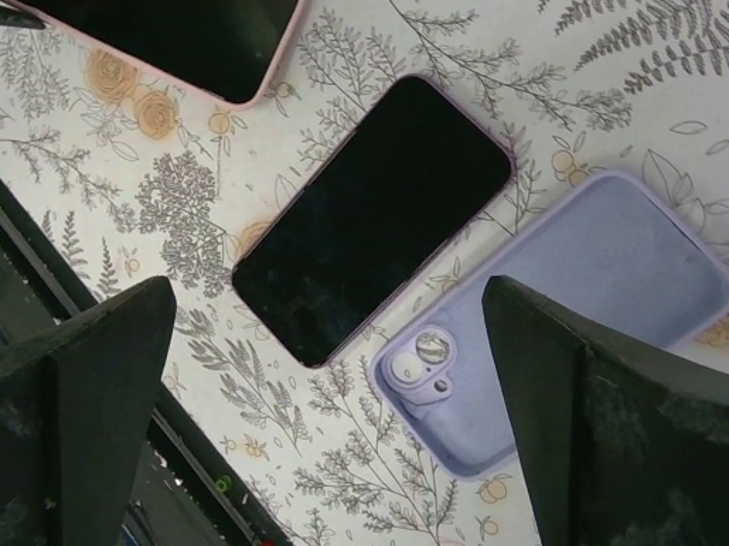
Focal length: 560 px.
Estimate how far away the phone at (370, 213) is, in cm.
28.0
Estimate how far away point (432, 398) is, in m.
0.270
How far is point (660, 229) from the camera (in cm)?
22.9
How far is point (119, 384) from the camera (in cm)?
11.3
